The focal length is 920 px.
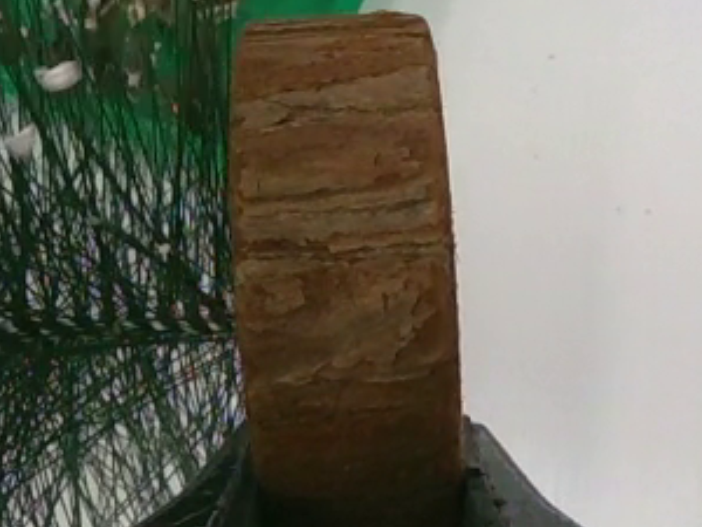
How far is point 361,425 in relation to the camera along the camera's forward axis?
11.0cm

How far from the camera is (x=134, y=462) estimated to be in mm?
166

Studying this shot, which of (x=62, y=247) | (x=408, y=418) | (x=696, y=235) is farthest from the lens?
(x=696, y=235)

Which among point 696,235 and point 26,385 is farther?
point 696,235

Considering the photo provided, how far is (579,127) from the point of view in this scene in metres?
0.454

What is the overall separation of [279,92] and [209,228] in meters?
0.044

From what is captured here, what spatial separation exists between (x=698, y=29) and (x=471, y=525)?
430 millimetres

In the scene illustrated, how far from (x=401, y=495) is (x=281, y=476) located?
15 millimetres

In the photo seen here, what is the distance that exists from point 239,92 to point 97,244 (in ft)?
0.176

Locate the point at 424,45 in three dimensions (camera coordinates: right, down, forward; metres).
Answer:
(0.010, -0.028, 0.118)

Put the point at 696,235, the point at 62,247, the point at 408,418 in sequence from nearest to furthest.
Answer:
the point at 408,418 < the point at 62,247 < the point at 696,235

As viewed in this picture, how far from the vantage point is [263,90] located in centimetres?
11.4

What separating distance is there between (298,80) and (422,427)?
4.5 centimetres

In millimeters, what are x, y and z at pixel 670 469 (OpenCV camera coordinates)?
(148, 95, 413)

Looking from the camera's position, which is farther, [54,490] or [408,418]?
[54,490]

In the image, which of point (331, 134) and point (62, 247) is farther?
point (62, 247)

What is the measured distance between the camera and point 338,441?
0.111m

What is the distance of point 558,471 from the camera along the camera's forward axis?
1.346ft

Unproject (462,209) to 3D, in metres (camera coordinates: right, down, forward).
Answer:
(0.054, -0.025, 0.440)

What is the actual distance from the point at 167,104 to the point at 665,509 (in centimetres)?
34.0

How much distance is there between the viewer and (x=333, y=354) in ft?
0.358

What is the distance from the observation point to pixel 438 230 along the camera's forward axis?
10.8 cm

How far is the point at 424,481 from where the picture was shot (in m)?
0.113
